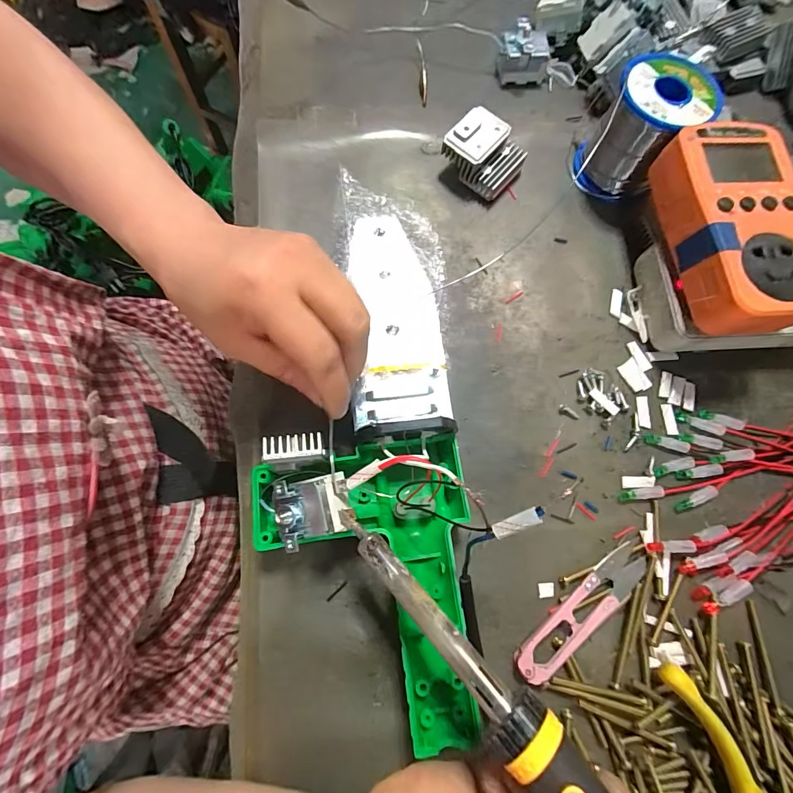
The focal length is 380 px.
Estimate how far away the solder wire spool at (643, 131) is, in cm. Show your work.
Opposite edges: (571, 177), (705, 68)
True size ~ 12.3 cm
Apparent size = sqrt((705 - 571)**2 + (177 - 68)**2) = 173 px
Distance = focal length * true size / apparent size = 380 * 12.3 / 173 = 27.0 cm
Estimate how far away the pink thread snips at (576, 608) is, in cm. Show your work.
Opposite edges: (519, 677), (641, 555)
True size ~ 9.9 cm
Apparent size = sqrt((641 - 519)**2 + (677 - 555)**2) = 173 px
Distance = focal length * true size / apparent size = 380 * 9.9 / 173 = 21.7 cm
